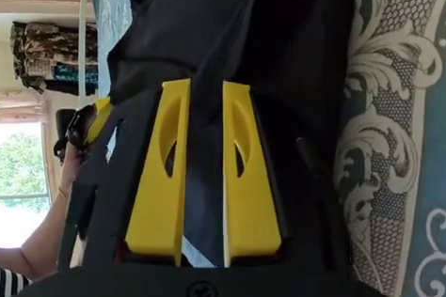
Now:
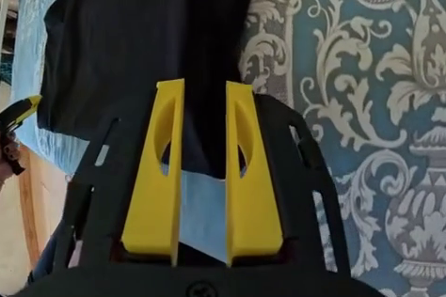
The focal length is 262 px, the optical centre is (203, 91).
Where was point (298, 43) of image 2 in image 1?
[434, 145]
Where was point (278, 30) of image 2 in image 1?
[400, 113]
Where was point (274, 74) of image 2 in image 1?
[387, 189]
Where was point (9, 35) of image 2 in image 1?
[94, 49]
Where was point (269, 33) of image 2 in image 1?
[383, 115]
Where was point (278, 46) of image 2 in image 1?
[399, 142]
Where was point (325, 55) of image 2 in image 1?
out of view
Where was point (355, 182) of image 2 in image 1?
out of view
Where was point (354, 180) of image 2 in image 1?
out of view
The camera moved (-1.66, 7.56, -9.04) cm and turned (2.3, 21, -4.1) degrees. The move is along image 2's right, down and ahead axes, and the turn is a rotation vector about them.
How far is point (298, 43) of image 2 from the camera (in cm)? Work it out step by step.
Match in image 1: (434, 145)
Lens distortion: too large to triangulate
Estimated depth ≈ 21.2 cm
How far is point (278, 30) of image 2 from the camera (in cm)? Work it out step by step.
Match in image 1: (400, 113)
Lens distortion: too large to triangulate
Estimated depth ≈ 22.6 cm
